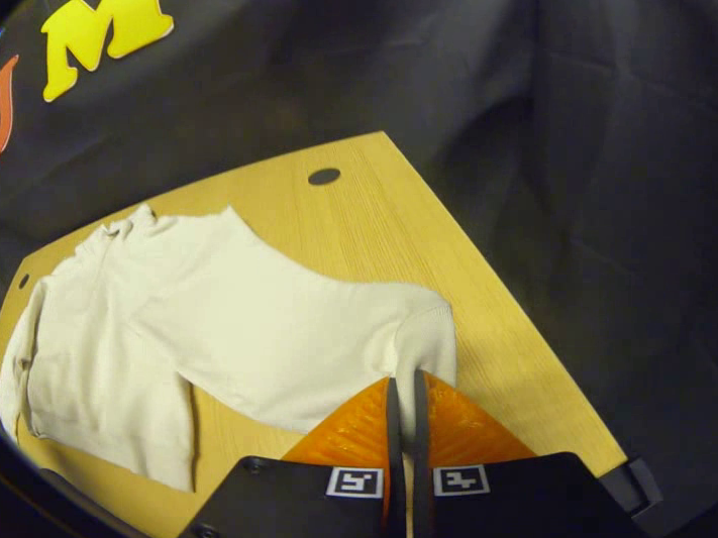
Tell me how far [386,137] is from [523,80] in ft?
1.066

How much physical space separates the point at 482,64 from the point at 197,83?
1.830ft

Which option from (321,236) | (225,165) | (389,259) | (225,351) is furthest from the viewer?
(225,165)

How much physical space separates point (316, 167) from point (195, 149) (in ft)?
0.904

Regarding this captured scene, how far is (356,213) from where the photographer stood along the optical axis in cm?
40.2

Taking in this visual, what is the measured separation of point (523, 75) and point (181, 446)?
0.829 metres

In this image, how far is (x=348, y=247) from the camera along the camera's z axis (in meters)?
0.354

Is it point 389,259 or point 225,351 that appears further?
point 389,259

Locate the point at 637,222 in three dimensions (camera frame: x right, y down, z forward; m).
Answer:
(0.444, -0.075, 0.372)

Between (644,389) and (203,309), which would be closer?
(203,309)

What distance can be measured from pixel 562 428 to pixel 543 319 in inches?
24.20

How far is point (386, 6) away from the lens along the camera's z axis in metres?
0.399

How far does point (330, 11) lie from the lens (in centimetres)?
39.7

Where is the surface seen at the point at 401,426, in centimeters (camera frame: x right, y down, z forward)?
(1.4, 6.9, 10.9)

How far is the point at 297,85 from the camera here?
0.507 metres

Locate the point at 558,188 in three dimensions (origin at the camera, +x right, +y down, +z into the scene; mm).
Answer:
(387, -175, 525)

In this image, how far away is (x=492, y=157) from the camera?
0.651 meters

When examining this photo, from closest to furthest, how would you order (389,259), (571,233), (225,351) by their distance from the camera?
(225,351), (389,259), (571,233)

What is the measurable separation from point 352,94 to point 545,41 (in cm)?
40.2

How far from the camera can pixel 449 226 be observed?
35.0 centimetres

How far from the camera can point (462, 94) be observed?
546 millimetres

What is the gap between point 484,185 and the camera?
0.712 m

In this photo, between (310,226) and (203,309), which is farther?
(310,226)
